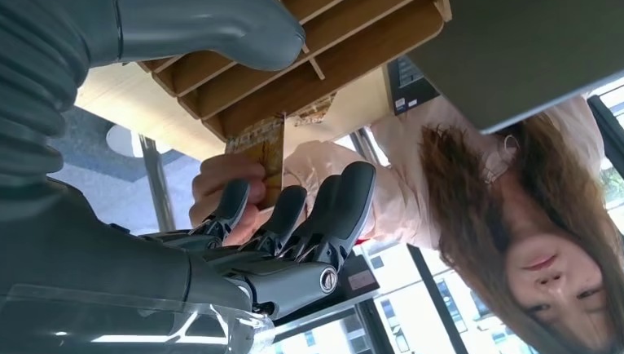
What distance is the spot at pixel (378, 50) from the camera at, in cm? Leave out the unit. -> 27.9
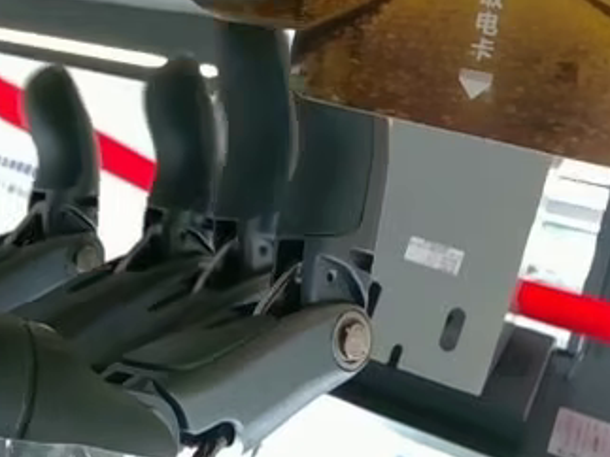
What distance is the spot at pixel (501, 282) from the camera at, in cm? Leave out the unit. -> 94.6
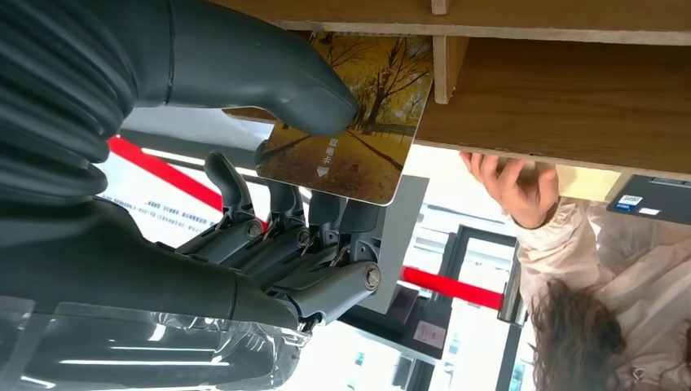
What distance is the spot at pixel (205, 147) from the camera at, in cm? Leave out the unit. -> 381.9
